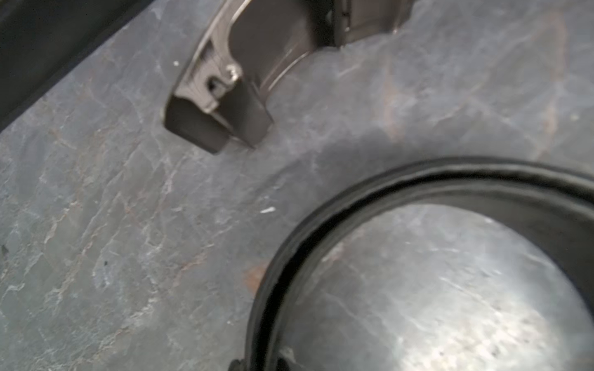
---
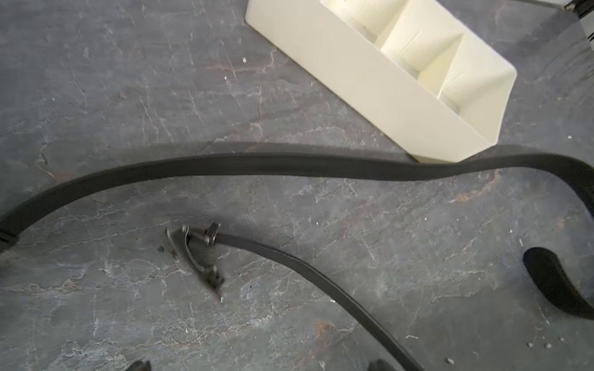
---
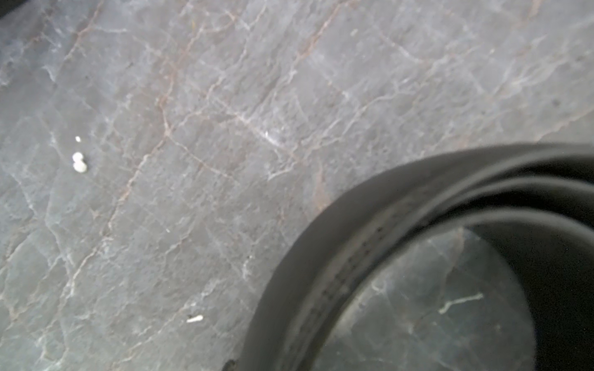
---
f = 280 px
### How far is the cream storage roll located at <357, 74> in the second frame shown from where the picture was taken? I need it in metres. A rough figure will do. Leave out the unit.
0.32

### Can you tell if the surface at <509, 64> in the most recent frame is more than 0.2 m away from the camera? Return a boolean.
False

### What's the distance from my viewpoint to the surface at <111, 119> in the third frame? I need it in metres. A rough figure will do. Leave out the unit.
0.09

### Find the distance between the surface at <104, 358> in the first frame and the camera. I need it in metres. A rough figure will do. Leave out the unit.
0.11

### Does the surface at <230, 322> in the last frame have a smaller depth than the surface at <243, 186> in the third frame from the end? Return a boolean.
True

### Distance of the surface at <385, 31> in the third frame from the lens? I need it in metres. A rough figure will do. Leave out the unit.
0.10

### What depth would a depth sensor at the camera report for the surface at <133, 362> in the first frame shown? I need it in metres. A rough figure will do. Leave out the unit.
0.11

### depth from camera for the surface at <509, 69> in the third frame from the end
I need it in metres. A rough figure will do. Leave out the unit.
0.10

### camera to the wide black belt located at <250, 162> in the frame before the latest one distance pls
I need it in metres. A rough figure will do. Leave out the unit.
0.27

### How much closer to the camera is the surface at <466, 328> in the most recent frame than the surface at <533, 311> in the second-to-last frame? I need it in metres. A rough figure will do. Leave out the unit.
0.26

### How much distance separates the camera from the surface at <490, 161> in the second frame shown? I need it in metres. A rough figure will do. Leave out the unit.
0.40

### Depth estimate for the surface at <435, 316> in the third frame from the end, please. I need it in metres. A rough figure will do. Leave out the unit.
0.10

